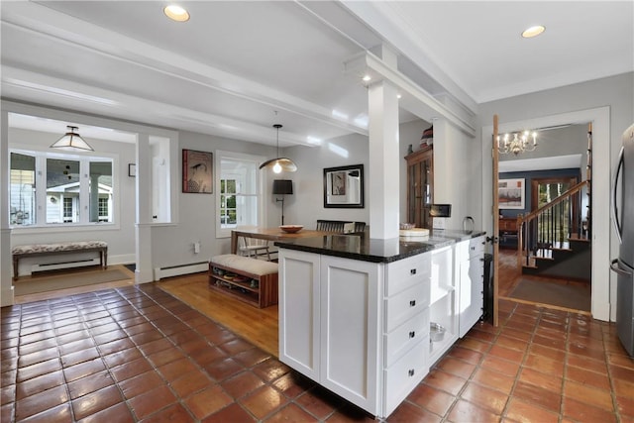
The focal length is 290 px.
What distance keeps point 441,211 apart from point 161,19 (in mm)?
2683

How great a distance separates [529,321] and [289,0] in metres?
3.45

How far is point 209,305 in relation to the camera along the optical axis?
3.37 metres

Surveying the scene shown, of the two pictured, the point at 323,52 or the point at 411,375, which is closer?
the point at 411,375

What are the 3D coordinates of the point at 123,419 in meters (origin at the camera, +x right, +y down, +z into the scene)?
(-1.05, 1.12, 1.58)

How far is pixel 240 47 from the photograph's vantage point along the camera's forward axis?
2412 millimetres

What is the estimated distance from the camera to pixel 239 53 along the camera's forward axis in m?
2.52

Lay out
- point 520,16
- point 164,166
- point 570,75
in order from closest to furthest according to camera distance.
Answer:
point 520,16 < point 570,75 < point 164,166

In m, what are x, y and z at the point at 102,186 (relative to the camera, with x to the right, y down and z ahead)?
(-4.29, -0.50, 5.85)

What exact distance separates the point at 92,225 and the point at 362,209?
5.11 metres

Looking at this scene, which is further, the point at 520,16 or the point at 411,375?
the point at 520,16

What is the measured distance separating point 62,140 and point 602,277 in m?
6.52

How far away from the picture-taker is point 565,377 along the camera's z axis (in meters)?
1.94

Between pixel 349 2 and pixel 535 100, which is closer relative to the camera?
pixel 349 2

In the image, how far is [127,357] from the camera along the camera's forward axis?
222 cm

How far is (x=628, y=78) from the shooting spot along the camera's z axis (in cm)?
276

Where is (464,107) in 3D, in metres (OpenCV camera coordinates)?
(1.70, -1.20, 3.37)

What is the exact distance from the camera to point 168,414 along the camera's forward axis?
1619 mm

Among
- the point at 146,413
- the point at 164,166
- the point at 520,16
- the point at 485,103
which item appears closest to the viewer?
the point at 146,413

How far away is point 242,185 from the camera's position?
598cm

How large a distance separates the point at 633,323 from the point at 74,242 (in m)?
7.48

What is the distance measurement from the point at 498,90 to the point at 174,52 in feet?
11.3

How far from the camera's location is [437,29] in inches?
88.1
